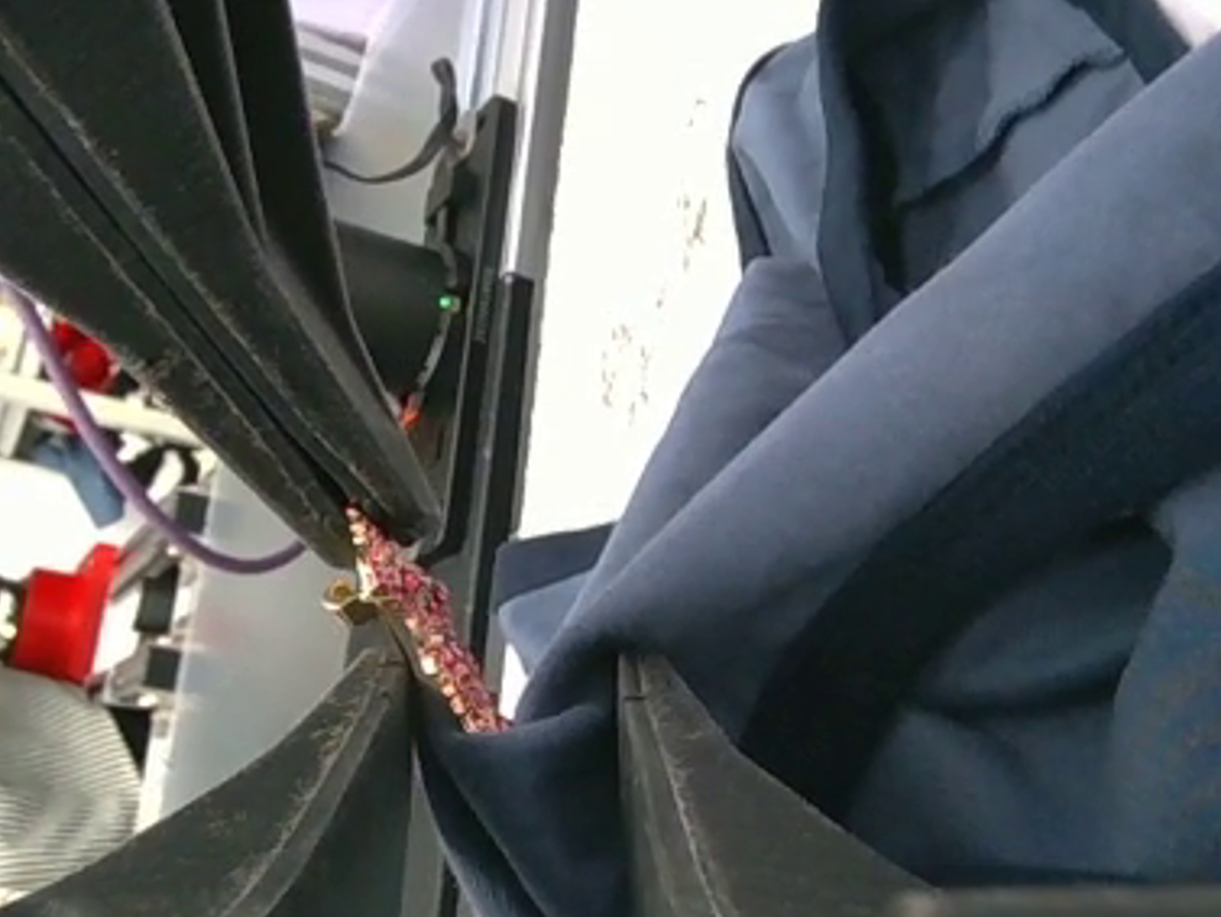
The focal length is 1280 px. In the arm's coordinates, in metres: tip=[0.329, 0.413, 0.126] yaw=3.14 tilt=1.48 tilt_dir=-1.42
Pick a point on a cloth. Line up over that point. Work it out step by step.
Cloth: pixel (1112, 513)
Where the gripper would land: (517, 673)
Gap right in the picture: about 0.049 m
Gap up in the picture: about 0.011 m
Picture right, in the arm's axes = (cos(yaw), sin(yaw)) = (cos(3.14), sin(3.14)) = (-1.000, 0.002)
Picture up, in the arm's axes = (-sin(yaw), cos(yaw)) = (-0.002, -1.000)
Move = gap right * picture right + gap up * picture up = 0.049 * (-1.000, 0.002) + 0.011 * (-0.002, -1.000) = (-0.049, -0.011) m
New position = tip + move = (0.329, 0.413) + (-0.049, -0.011) = (0.280, 0.402) m
Length of the move = sqrt((-0.049)^2 + (-0.011)^2) = 0.050 m
Lined up already (within 0.02 m)? 0.050 >= 0.02, so no
